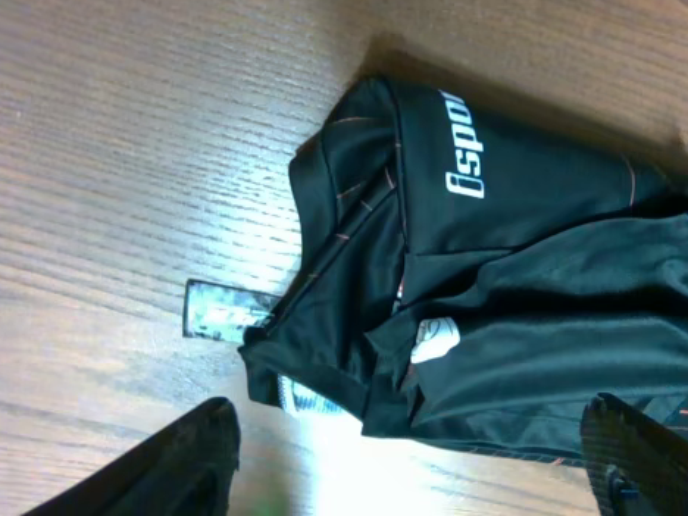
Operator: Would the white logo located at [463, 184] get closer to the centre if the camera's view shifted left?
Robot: No.
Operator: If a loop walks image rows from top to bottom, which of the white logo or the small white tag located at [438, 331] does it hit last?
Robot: The small white tag.
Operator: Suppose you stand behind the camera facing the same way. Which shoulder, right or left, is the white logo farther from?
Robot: Left.
